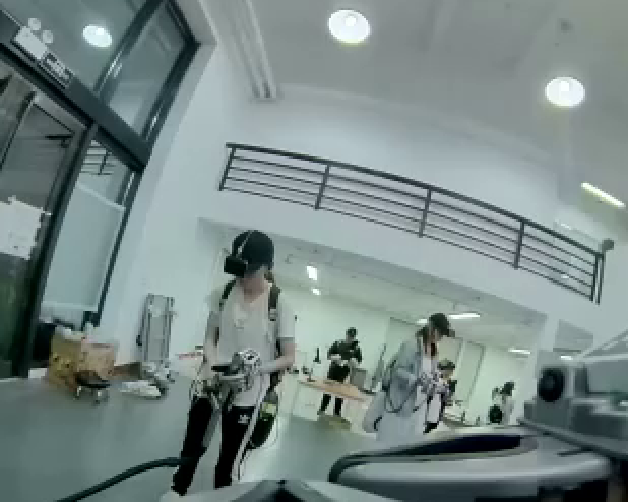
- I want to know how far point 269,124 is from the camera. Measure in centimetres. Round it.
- 503 cm
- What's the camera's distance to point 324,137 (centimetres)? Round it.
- 494 cm
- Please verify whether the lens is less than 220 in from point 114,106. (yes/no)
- Yes
